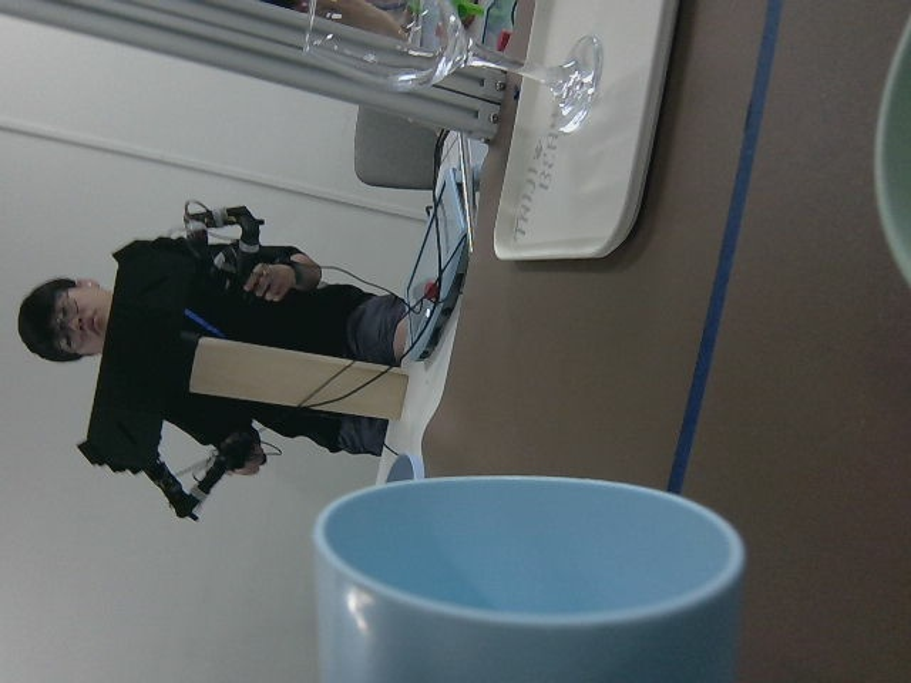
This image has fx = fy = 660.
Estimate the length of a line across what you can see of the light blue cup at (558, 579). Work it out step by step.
Real span ~ 8.3 cm
Edge pixels: (318, 579), (740, 579)
Span in the image = 740 - 318 = 422 px
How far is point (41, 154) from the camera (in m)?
2.214
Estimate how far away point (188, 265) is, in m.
1.169
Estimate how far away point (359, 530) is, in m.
0.160
